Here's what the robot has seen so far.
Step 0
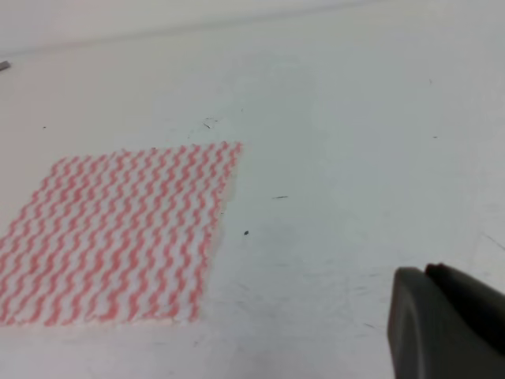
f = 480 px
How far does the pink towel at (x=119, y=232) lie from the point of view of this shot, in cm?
36.6cm
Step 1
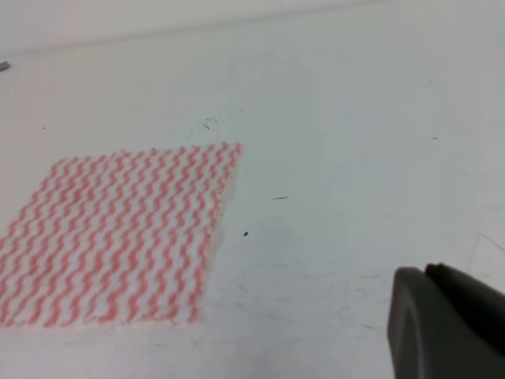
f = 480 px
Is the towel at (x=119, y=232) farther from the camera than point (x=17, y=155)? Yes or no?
no
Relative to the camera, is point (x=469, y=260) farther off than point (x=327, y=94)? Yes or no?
no
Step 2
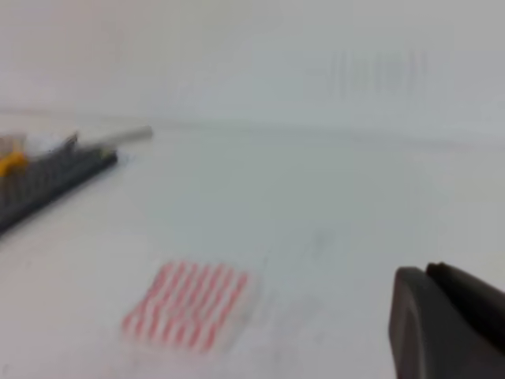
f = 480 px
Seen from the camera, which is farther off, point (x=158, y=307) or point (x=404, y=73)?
point (x=404, y=73)
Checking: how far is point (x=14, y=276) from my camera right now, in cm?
52.8cm
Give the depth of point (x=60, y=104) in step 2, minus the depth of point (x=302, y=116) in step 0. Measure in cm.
52.8cm
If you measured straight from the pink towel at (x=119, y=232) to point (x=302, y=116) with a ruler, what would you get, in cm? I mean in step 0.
20.2cm
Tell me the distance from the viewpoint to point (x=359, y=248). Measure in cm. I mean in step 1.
31.1cm
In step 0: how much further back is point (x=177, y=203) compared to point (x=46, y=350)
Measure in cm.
8.7cm
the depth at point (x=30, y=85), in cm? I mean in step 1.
64.7cm
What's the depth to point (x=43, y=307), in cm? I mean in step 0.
32.1cm
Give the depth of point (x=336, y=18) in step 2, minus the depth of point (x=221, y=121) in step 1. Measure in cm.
25.1cm
